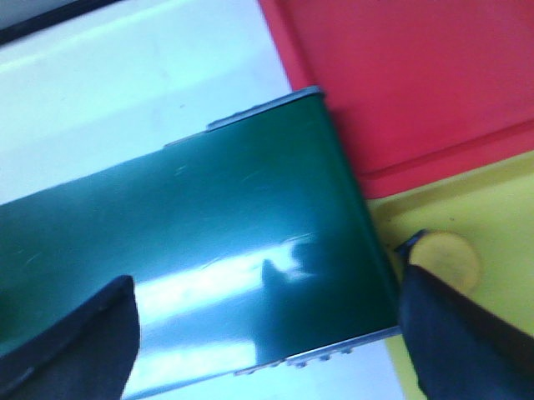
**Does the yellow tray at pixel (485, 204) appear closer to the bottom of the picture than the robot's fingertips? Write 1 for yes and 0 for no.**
0

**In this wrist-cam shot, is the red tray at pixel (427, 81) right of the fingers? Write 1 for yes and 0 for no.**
1

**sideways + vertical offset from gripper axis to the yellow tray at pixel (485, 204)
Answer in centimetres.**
right by 15.7 cm and down by 4.6 cm

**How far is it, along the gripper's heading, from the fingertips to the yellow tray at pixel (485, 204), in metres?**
0.184 m

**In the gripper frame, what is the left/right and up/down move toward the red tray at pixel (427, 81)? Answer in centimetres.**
right by 12.3 cm and up by 3.7 cm

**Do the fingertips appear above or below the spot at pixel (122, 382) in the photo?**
above

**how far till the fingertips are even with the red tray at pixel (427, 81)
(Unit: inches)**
9.3 in

